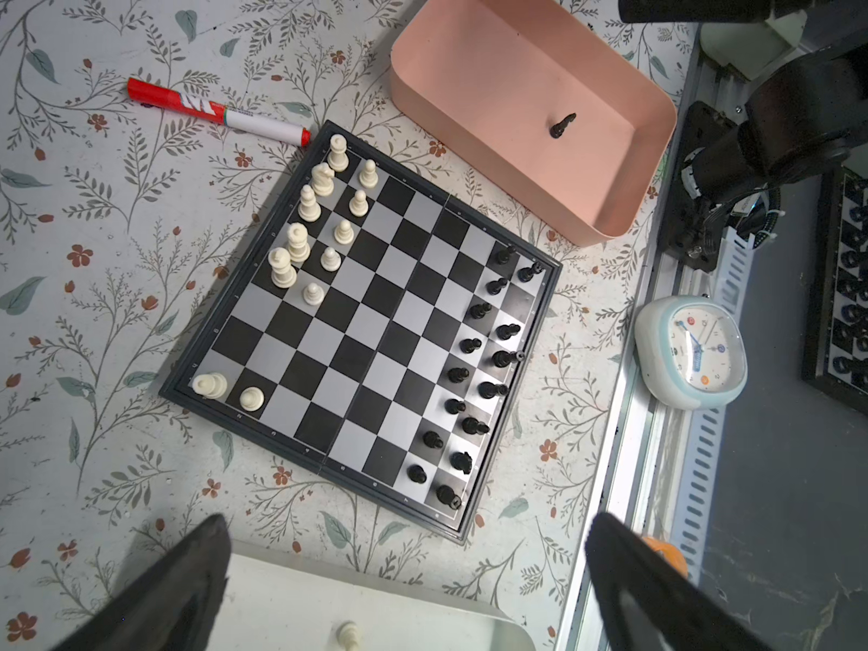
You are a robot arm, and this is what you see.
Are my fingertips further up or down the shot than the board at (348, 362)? down
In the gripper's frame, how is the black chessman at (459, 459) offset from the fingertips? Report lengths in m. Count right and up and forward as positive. [+0.043, -0.126, +0.148]
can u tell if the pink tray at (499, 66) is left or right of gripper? right
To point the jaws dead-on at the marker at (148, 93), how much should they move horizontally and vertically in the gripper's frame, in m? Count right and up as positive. [-0.208, +0.112]
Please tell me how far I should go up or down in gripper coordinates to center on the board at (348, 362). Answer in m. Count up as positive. -0.066
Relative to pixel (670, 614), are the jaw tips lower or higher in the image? higher
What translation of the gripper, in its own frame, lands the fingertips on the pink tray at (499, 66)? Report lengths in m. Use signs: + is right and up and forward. [+0.105, +0.145, +0.407]
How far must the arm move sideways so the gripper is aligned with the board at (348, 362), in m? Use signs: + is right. -0.044
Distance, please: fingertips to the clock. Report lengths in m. 0.377
